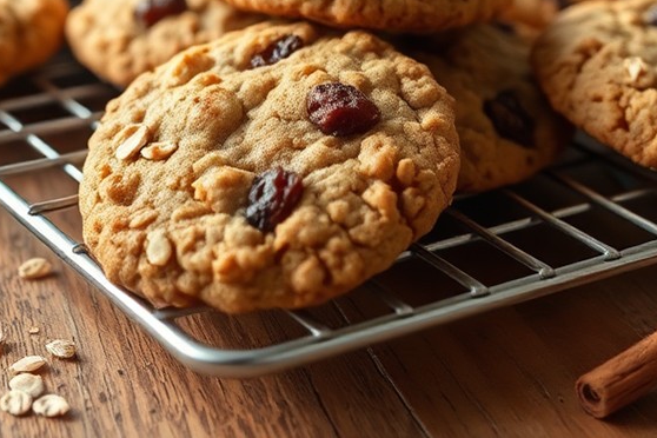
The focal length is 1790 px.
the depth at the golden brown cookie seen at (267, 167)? approx. 331 mm
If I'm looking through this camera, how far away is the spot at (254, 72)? approx. 356 mm
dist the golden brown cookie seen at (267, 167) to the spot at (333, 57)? approx. 35 mm
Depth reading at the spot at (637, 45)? approx. 380 mm
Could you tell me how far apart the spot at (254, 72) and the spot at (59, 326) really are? approx. 63 mm
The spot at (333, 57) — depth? approx. 356 mm
